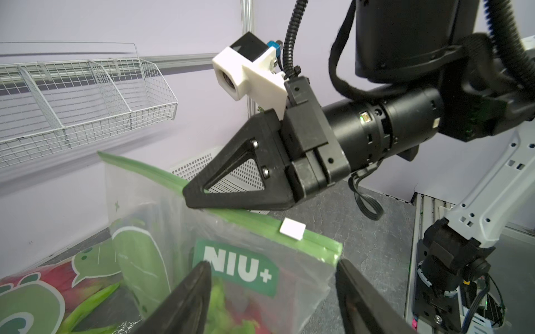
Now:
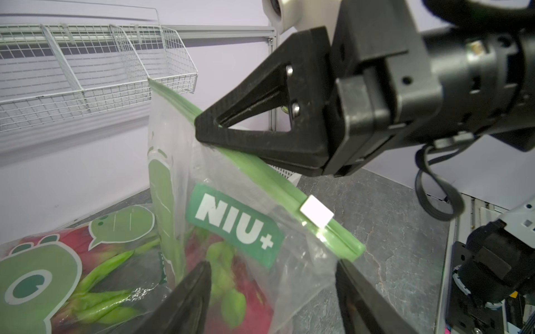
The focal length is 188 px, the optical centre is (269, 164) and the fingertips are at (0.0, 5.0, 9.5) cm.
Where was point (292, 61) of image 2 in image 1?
[256, 137]
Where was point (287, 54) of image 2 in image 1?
[251, 132]
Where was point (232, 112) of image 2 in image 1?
[214, 177]
